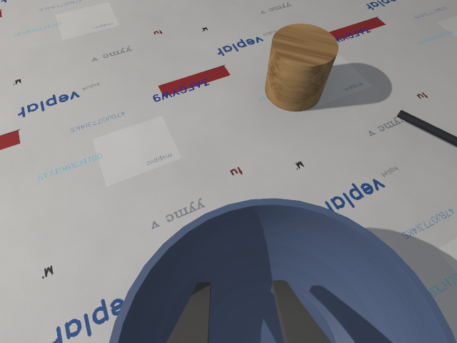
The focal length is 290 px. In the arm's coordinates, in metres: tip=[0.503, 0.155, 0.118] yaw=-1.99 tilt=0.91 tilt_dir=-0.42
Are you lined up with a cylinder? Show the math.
Cylinder: pixel (299, 66)
Spot straight below the gripper: (239, 291)
Offset right in the picture ≈ 0.040 m
Offset up in the picture ≈ 0.122 m
Picture right, in the arm's axes = (cos(yaw), sin(yaw)) = (cos(-1.99), sin(-1.99)) = (-0.407, -0.913)
Picture up, in the arm's axes = (-sin(yaw), cos(yaw)) = (0.913, -0.407)
Move = offset right · picture right + offset up · picture up = 0.040 · (-0.407, -0.913) + 0.122 · (0.913, -0.407) = (0.095, -0.086) m
Goal = tip + move = (0.503, 0.155) + (0.095, -0.086) = (0.598, 0.069) m
Distance to move = √(0.095² + (-0.086)²) = 0.128 m
Lined up (within 0.02 m)? 0.128 ≥ 0.02, so no
